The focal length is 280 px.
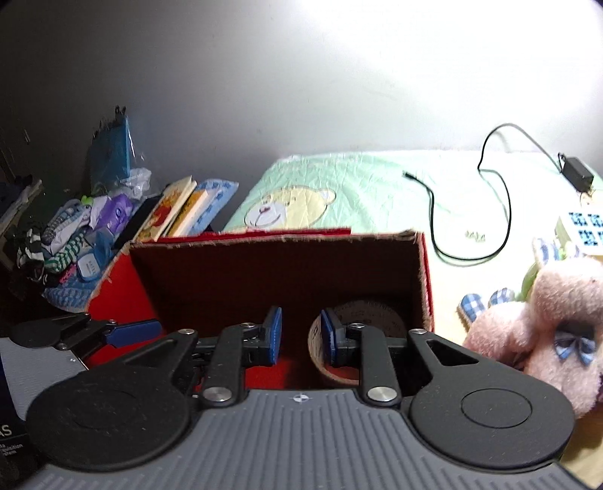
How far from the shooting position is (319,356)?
0.677 ft

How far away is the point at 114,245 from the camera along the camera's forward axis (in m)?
0.498

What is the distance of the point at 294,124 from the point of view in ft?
1.864

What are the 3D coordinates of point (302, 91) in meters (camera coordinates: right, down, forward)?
(0.000, -0.309, 0.512)

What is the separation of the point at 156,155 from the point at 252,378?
72.9 centimetres

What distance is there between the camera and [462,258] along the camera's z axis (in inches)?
11.75

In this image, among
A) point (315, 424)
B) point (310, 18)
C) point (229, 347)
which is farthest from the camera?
point (310, 18)

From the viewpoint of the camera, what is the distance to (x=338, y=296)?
9.38 inches

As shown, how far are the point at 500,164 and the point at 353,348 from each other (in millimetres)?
522

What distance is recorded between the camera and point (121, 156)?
65.3cm

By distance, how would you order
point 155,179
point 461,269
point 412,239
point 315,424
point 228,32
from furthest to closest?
point 155,179 > point 228,32 > point 461,269 > point 412,239 > point 315,424

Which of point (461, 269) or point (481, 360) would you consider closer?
point (481, 360)

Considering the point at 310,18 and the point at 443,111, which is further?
the point at 443,111

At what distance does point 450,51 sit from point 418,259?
0.452 meters

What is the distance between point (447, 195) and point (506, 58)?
310 mm

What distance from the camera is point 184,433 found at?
0.041 metres

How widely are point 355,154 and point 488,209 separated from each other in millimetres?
298

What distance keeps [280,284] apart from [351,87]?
16.85 inches

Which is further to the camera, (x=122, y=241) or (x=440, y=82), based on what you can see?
(x=122, y=241)

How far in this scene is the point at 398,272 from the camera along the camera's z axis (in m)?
0.203

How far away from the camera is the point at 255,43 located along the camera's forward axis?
0.458 m

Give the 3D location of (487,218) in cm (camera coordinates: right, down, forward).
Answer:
(26.7, -3.7, 34.0)

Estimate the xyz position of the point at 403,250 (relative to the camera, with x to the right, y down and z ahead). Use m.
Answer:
(0.070, 0.004, 0.187)
